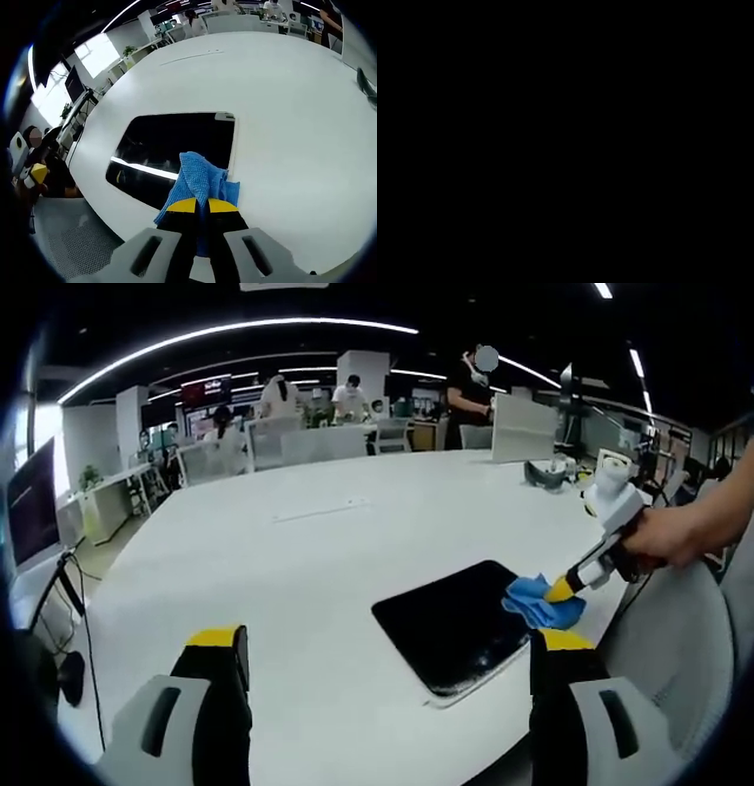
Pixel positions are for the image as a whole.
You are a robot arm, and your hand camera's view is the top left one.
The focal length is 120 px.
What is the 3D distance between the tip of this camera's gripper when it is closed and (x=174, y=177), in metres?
0.046

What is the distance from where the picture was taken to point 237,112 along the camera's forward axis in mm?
186

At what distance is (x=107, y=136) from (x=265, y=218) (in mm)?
384

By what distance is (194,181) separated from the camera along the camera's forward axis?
109 mm

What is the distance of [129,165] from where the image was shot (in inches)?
7.57

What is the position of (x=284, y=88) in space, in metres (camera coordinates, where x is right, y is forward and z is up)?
(0.183, 0.183, 0.110)

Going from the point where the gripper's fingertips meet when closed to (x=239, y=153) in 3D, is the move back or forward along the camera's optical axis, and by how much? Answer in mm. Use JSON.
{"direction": "forward", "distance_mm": 21}

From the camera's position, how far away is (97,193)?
18.9 cm

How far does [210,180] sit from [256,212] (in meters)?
0.065

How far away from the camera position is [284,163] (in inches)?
4.77

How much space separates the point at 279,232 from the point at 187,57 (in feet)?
1.929

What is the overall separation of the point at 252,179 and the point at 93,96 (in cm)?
111.0

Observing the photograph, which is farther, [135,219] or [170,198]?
[135,219]

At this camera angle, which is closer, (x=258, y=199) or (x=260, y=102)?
(x=258, y=199)

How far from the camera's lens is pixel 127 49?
2.891m

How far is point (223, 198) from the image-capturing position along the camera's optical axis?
108 mm

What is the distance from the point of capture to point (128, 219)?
0.464 ft

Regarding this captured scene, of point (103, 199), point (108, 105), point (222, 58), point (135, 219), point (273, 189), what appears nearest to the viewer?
point (273, 189)

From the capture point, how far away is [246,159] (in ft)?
0.465

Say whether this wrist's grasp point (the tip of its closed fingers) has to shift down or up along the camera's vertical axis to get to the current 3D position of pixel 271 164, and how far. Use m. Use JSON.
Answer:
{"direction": "up", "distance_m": 0.030}

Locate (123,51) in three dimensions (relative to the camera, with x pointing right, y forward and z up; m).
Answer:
(-2.759, 3.221, 3.564)

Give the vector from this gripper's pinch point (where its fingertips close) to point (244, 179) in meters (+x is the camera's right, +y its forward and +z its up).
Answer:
(0.047, 0.003, 0.014)

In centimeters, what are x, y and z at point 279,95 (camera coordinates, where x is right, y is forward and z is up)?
(15.8, 17.8, 9.0)

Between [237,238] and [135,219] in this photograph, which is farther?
[135,219]

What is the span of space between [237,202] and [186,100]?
20.9 centimetres

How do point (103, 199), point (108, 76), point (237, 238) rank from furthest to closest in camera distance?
1. point (108, 76)
2. point (103, 199)
3. point (237, 238)

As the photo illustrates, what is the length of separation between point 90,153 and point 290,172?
47.6 cm
